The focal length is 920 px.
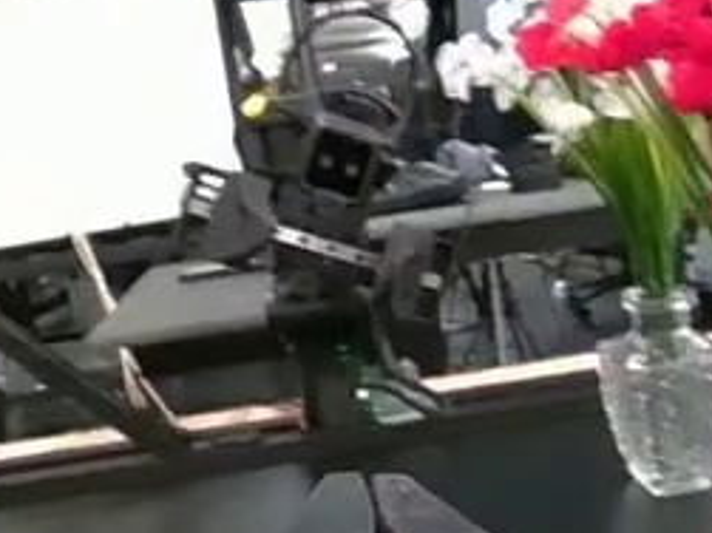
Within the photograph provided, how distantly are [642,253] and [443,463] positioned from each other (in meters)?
0.235

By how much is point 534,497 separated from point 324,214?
0.788 ft

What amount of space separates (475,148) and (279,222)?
887 millimetres

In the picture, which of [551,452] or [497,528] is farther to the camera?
[551,452]

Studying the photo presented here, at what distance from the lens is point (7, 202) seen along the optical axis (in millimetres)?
3470

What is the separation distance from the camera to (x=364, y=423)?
0.776 metres

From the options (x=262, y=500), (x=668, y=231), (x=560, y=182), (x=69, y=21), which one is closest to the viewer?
(x=668, y=231)

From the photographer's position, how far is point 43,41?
3.426 m

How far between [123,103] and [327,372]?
2.883 metres

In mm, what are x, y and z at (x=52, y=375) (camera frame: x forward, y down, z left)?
(756, 92, 256)

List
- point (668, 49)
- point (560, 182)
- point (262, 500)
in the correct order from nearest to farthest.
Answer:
point (668, 49)
point (262, 500)
point (560, 182)

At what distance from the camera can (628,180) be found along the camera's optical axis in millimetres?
558

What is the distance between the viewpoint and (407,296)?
0.601m

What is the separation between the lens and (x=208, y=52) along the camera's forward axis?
3.417 m

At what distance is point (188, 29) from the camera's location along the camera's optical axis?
11.196 ft

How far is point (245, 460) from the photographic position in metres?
0.764

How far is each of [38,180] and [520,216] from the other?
2.755 meters

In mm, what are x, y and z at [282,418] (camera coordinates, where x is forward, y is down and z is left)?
(832, 139, 69)

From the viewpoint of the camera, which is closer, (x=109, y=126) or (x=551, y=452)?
(x=551, y=452)

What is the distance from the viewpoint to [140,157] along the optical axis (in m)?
3.452

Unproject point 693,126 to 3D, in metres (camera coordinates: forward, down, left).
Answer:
(0.338, -0.048, -0.118)

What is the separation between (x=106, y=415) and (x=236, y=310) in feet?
1.369
